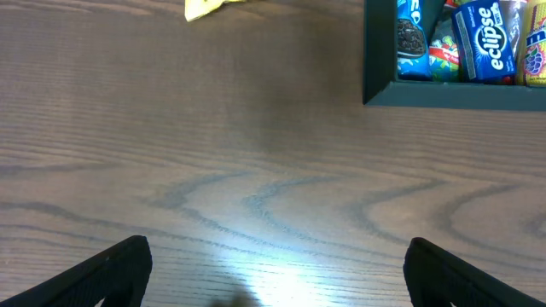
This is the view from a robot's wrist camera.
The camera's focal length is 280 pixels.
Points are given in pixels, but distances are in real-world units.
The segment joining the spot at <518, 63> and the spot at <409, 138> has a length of 12cm.
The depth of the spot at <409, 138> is 31cm.
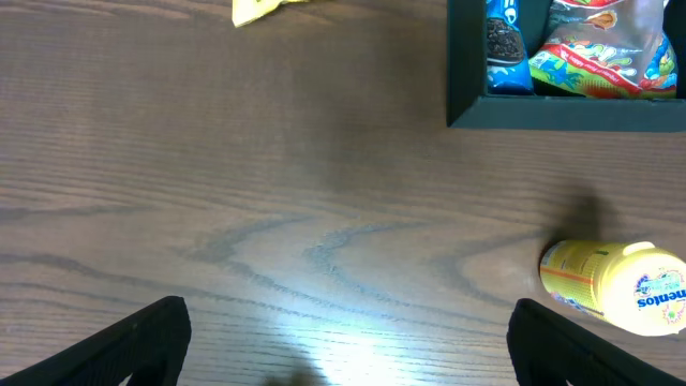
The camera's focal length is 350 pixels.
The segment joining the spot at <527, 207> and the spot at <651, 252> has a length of 10cm.
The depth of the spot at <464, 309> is 30cm.
